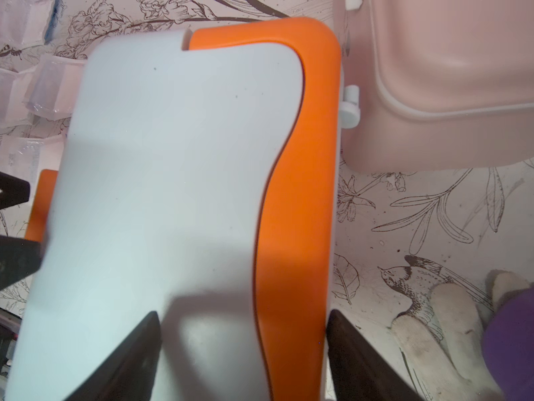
Q: For alignment with the orange handle at pixel (295, 173), is a left correction of the hand required?
A) Yes
B) No
A: B) No
Q: Tell me the along-axis distance from the gripper's tips to the orange handle at pixel (295, 173). Measure in inches.
A: 1 in.
